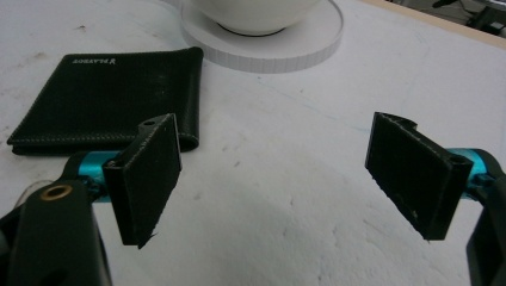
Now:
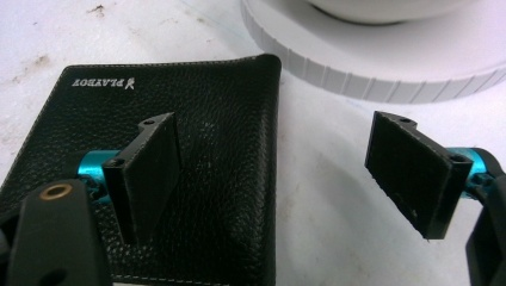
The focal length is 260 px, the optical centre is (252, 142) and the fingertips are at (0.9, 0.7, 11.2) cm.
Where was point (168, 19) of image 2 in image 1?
[133, 35]
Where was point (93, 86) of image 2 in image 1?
[87, 63]
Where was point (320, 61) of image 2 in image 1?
[224, 50]
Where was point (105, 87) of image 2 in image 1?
[96, 63]
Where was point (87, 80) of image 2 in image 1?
[83, 60]
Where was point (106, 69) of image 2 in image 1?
[95, 56]
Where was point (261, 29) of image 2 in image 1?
[192, 37]
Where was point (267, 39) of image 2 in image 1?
[196, 42]
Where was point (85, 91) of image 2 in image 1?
[82, 66]
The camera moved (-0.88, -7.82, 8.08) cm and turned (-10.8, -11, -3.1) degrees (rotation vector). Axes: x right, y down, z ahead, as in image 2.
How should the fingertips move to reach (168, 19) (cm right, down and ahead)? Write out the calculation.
Match in image 1: (133, 35)
Lens distortion: small
With the camera's turn undone = (133, 35) rotated by (10.8, 11, 3.1) degrees = (188, -24)
Parallax in y = -24 - 19 = -43 px
Pixels from centre = -24 - 142 = -166 px
Depth = (focal length * move down - pixels from centre * move ahead) / parallax = (260 * (-7.82) - (-166) * 8.08) / (-43) = (-2033.2 - (-1341.28)) / (-43) = -691.92 / (-43) = 16.1 cm
Right of the camera = (x - centre x) * depth / focal length = (168 - 252) * 16.1 / 260 = -5.2 cm
Down from the camera = (y - centre y) * depth / focal length = (19 - 142) * 16.1 / 260 = -7.6 cm
Offset = (right, down, depth) - fingertips = (-5.2, -7.6, 16.1) - (0.9, 0.7, 11.2) = (-6.1, -8.3, 4.9) cm
Between the fingers? no
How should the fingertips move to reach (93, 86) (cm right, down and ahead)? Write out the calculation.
Match in image 1: (87, 63)
Lens distortion: small
With the camera's turn undone = (87, 63) rotated by (10.8, 11, 3.1) degrees = (146, 9)
Parallax in y = 9 - 86 = -77 px
Pixels from centre = 9 - 142 = -133 px
Depth = (focal length * move down - pixels from centre * move ahead) / parallax = (260 * (-7.82) - (-133) * 8.08) / (-77) = (-2033.2 - (-1074.64)) / (-77) = -958.56 / (-77) = 12.4 cm
Right of the camera = (x - centre x) * depth / focal length = (93 - 252) * 12.4 / 260 = -7.6 cm
Down from the camera = (y - centre y) * depth / focal length = (86 - 142) * 12.4 / 260 = -2.7 cm
Offset = (right, down, depth) - fingertips = (-7.6, -2.7, 12.4) - (0.9, 0.7, 11.2) = (-8.5, -3.4, 1.2) cm
Between the fingers? no
